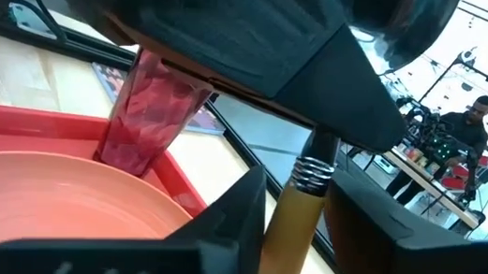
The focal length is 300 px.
Before approaching the orange plate located at column 39, row 194, the arm must first move 18.0 cm left and 7.5 cm down.
The approach-axis offset between the TCP and the orange plate located at column 39, row 194 is 9.8 cm.
